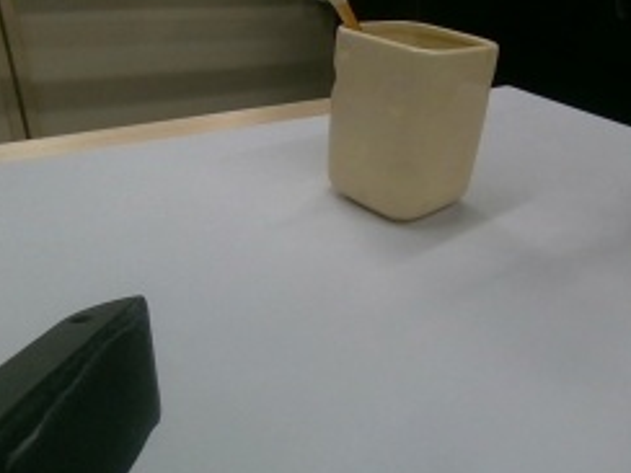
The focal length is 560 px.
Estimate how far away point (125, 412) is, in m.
0.077
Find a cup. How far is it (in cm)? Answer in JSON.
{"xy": [407, 115], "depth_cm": 32.8}
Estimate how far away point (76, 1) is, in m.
1.327
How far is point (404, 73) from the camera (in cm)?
31.9
